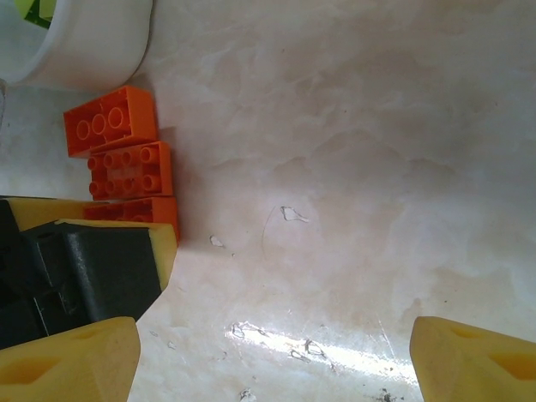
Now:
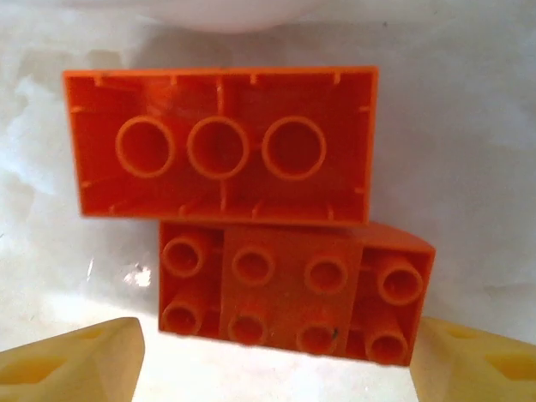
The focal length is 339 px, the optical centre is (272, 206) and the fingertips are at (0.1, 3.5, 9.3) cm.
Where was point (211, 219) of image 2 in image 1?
[97, 147]
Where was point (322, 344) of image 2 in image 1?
[130, 185]
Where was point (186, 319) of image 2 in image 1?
[94, 187]
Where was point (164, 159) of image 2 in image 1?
[87, 132]
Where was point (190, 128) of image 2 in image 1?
[92, 120]
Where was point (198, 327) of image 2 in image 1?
[98, 189]
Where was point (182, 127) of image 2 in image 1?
[91, 120]
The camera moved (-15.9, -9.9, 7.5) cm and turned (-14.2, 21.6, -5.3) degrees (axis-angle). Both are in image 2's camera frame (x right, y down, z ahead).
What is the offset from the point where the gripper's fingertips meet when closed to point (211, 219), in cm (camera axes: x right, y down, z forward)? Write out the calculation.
Same point in image 1: (97, 147)
Lens distortion: small
Without the rotation = (97, 147) rotated by (14.2, -21.6, 5.3) degrees = (-138, -21)
Shift in x = -138 - 211 = -349 px
Pixels from centre = -138 - 272 = -410 px
Depth = (focal length * move right - pixels from centre * move ahead) / shift = (339 * (-15.9) - (-410) * 7.5) / (-349) = (-5390.1 - (-3075)) / (-349) = -2315.1 / (-349) = 6.6 cm
Right of the camera = (x - centre x) * depth / focal length = (211 - 272) * 6.6 / 339 = -1.2 cm
Down from the camera = (y - centre y) * depth / focal length = (219 - 206) * 6.6 / 339 = 0.3 cm
Offset = (right, down, depth) - fingertips = (-1.2, 0.3, 6.6) - (0.1, 3.5, 9.3) = (-1.3, -3.2, -2.7) cm
Between the fingers? no
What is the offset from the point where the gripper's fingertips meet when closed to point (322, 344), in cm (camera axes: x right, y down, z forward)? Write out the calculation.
Same point in image 1: (130, 185)
Lens distortion: small
Without the rotation = (130, 185) rotated by (14.2, -21.6, 5.3) degrees = (-68, 51)
Shift in x = -68 - 322 = -390 px
Pixels from centre = -68 - 272 = -340 px
Depth = (focal length * move right - pixels from centre * move ahead) / shift = (339 * (-15.9) - (-340) * 7.5) / (-390) = (-5390.1 - (-2550)) / (-390) = -2840.1 / (-390) = 7.3 cm
Right of the camera = (x - centre x) * depth / focal length = (322 - 272) * 7.3 / 339 = 1.1 cm
Down from the camera = (y - centre y) * depth / focal length = (344 - 206) * 7.3 / 339 = 3.0 cm
Offset = (right, down, depth) - fingertips = (1.1, 3.0, 7.3) - (0.1, 3.5, 9.3) = (1.0, -0.5, -2.0) cm
Between the fingers? maybe
